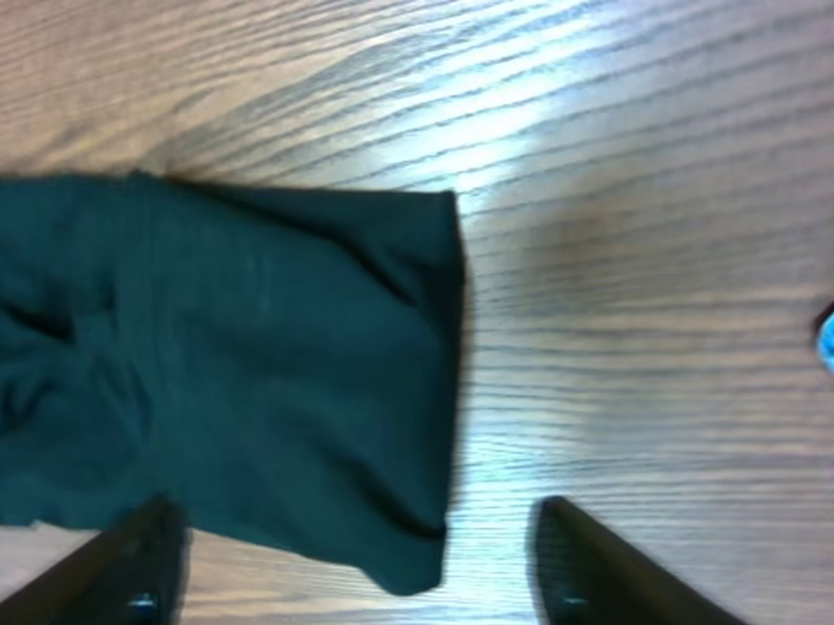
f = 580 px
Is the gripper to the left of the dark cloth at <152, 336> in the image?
nope
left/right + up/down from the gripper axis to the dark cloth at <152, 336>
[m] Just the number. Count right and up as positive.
(-0.110, -0.066)
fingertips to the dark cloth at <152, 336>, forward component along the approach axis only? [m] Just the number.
0.200
